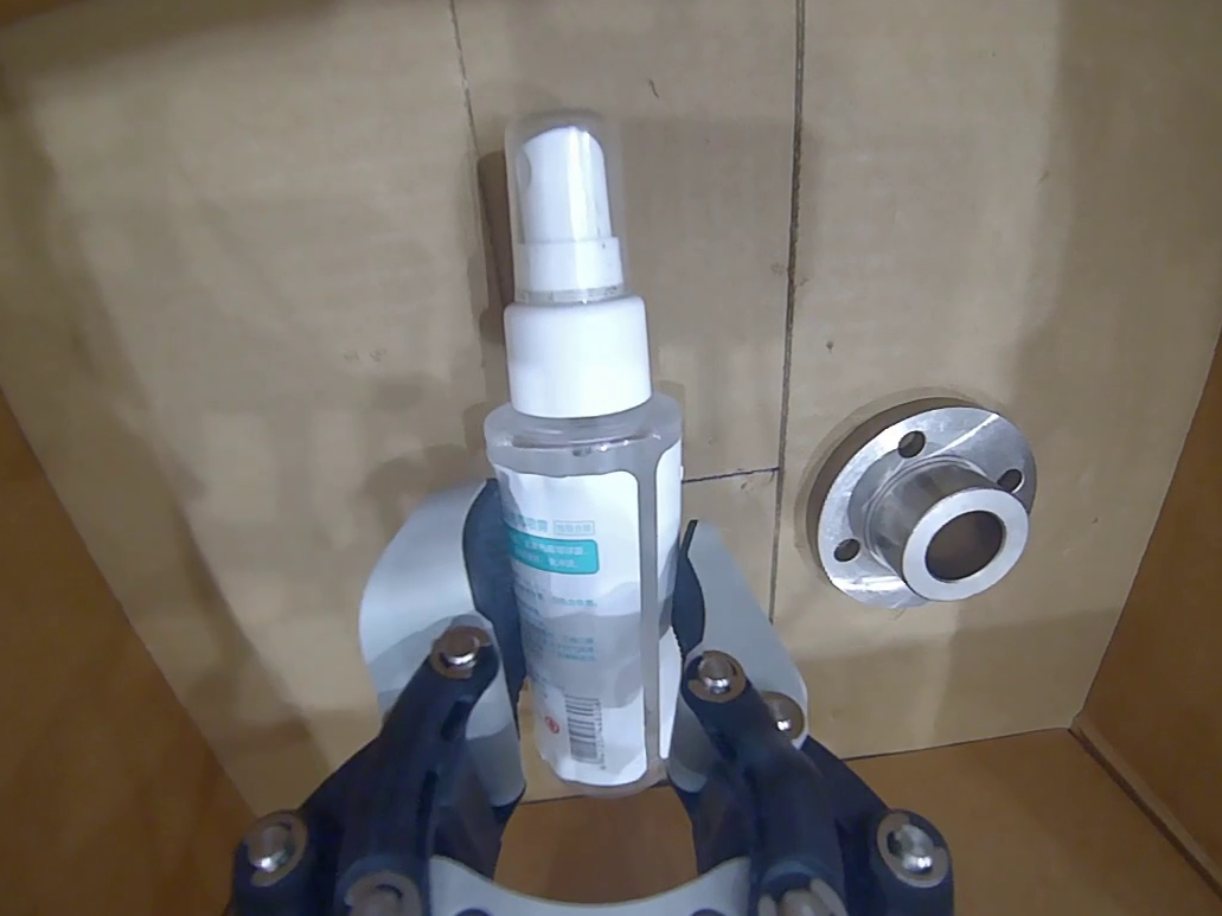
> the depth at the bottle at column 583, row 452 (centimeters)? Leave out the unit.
10.0
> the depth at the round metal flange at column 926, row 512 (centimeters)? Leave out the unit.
14.1
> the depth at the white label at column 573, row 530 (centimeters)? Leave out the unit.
10.7
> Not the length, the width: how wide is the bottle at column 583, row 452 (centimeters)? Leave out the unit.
3.6
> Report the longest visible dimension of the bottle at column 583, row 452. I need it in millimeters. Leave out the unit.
138
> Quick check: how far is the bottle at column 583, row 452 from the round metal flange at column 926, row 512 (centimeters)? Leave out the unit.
9.5
